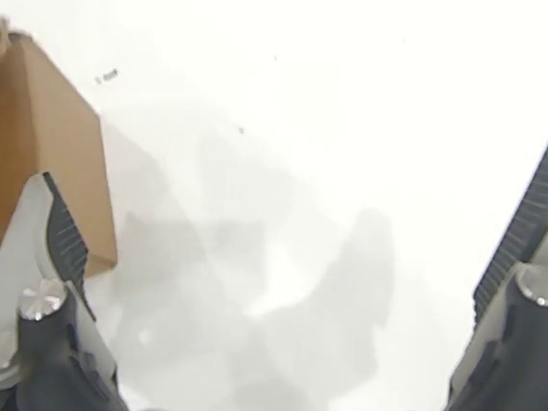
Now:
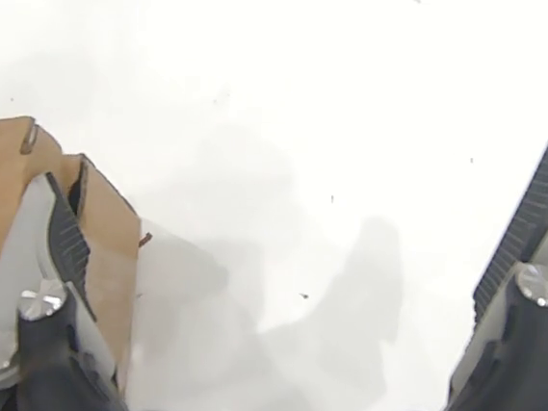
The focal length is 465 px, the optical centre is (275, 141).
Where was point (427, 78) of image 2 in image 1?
out of view
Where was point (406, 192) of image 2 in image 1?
[342, 61]
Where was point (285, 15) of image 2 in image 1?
out of view
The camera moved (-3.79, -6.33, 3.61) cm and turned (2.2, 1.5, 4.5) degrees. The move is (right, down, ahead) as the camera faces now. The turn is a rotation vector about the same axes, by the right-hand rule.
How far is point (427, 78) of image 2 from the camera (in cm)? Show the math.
In image 1: out of view, so can't triangulate
Depth by eye: about 26.1 cm
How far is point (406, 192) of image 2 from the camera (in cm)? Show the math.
In image 1: (342, 61)
Lens distortion: small
Corrected for the turn = (342, 61) rotated by (-2.2, -1.5, -4.5) degrees = (324, 75)
Shift in y = 75 - 192 = -117 px
Pixels from centre = 75 - 141 = -66 px
Depth = (focal length * move down - pixels from centre * move ahead) / shift = (465 * (-6.33) - (-66) * 3.61) / (-117) = (-2943.45 - (-238.26)) / (-117) = -2705.19 / (-117) = 23.1 cm
